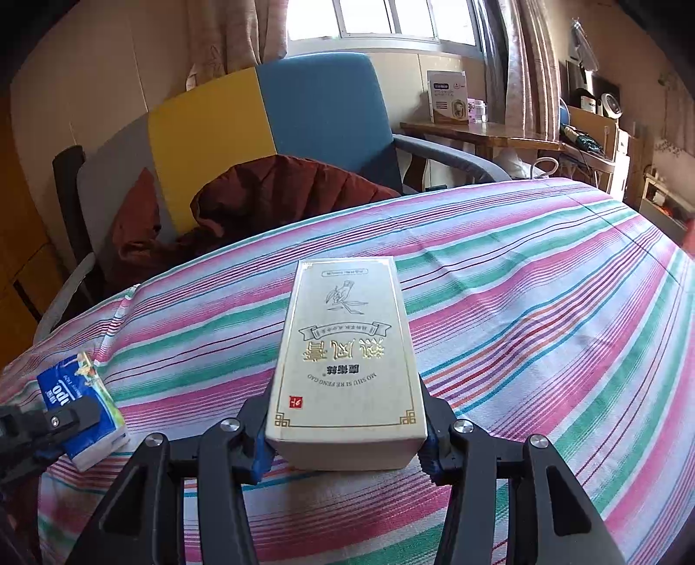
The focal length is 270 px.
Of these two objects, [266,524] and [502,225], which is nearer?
[266,524]

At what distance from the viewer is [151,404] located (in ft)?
0.465

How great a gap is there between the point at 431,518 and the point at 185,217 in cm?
88.8

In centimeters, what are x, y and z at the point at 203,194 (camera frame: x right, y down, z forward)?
(-25.2, -19.3, 39.4)

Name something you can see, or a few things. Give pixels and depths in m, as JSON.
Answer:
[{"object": "yellow-and-blue armchair", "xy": [269, 113], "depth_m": 0.615}, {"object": "rust-brown jacket", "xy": [278, 191], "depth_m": 0.414}, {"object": "cream box", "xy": [347, 347], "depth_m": 0.100}]

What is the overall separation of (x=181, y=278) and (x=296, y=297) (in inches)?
8.59

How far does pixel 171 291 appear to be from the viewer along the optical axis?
0.806 feet

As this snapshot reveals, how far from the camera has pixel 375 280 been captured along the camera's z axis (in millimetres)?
126

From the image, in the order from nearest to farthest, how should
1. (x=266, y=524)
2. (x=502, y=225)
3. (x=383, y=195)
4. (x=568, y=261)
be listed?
(x=266, y=524), (x=568, y=261), (x=502, y=225), (x=383, y=195)

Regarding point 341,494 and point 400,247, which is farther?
point 400,247

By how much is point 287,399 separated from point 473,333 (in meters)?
0.125

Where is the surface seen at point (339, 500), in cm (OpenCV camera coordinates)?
(-0.3, 8.9, 9.7)

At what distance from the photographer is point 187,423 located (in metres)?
0.131

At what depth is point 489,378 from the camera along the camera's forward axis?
13.1 cm

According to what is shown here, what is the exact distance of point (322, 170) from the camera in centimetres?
41.5

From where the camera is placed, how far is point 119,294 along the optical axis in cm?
27.7

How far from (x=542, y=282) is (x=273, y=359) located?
8.52 inches

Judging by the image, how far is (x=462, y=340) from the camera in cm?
15.4
